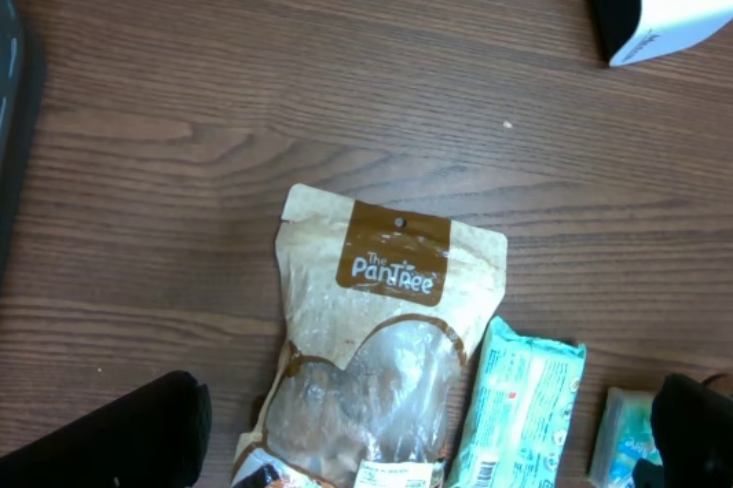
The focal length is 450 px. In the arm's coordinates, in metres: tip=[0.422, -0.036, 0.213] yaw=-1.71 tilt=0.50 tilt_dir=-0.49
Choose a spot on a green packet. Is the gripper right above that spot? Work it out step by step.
Green packet: at (530, 375)
Where the gripper would land: (360, 298)
Offset right in the picture ≈ 0.116 m
Offset up in the picture ≈ -0.054 m
Picture right, in the arm's axes = (cos(yaw), sin(yaw)) = (cos(-1.71), sin(-1.71)) = (-0.139, -0.990)
Picture up, in the arm's axes = (-sin(yaw), cos(yaw)) = (0.990, -0.139)
Move = offset right · picture right + offset up · picture up = 0.116 · (-0.139, -0.990) + (-0.054) · (0.990, -0.139) = (-0.070, -0.107) m
Goal = tip + move = (0.422, -0.036) + (-0.070, -0.107) = (0.352, -0.143) m
Length of the move = √((-0.070)² + (-0.107)²) = 0.128 m
Lined up (within 0.02 m)? 0.128 ≥ 0.02, so no
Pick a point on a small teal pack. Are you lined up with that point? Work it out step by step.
Small teal pack: at (625, 441)
Where the gripper would land: (360, 298)
Offset right in the picture ≈ 0.193 m
Offset up in the picture ≈ -0.108 m
Picture right, in the arm's axes = (cos(yaw), sin(yaw)) = (cos(-1.71), sin(-1.71)) = (-0.139, -0.990)
Picture up, in the arm's axes = (-sin(yaw), cos(yaw)) = (0.990, -0.139)
Move = offset right · picture right + offset up · picture up = 0.193 · (-0.139, -0.990) + (-0.108) · (0.990, -0.139) = (-0.134, -0.176) m
Goal = tip + move = (0.422, -0.036) + (-0.134, -0.176) = (0.288, -0.212) m
Length of the move = √((-0.134)² + (-0.176)²) = 0.221 m
Lined up (within 0.02 m)? 0.221 ≥ 0.02, so no
